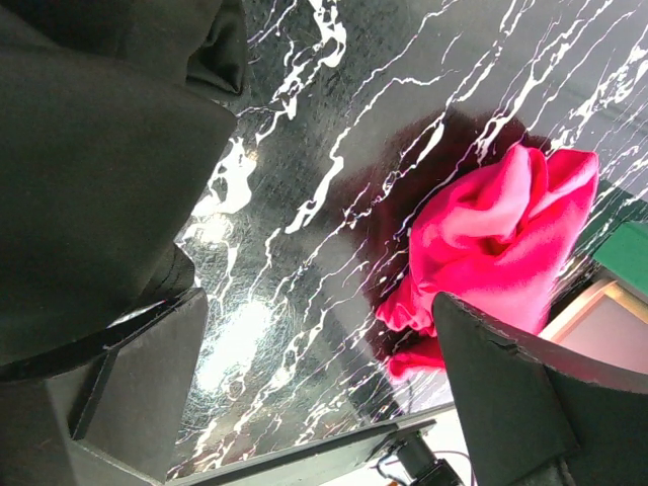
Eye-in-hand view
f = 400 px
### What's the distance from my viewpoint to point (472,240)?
264 mm

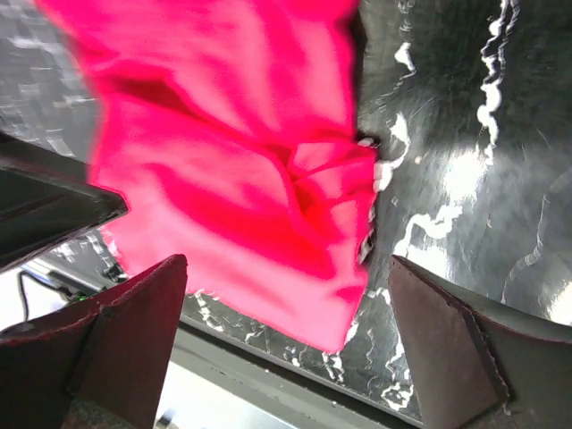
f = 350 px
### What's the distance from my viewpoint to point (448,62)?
147 mm

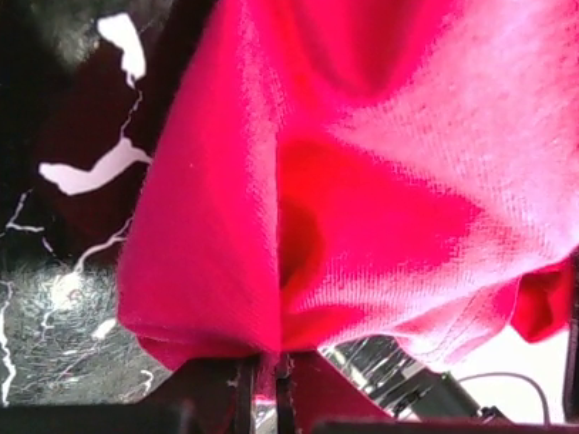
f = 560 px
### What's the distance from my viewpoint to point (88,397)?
137 mm

